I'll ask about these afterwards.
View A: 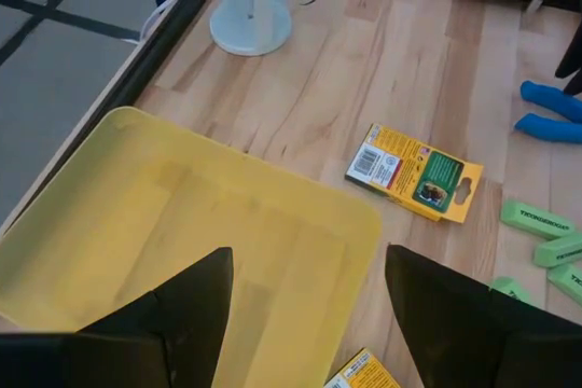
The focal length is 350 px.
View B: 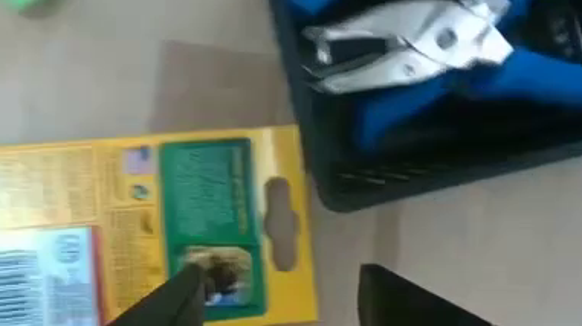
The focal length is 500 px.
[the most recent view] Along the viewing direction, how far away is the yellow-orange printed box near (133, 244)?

6.9 inches

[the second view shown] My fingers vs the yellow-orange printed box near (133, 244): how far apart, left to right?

1.9 inches to the left

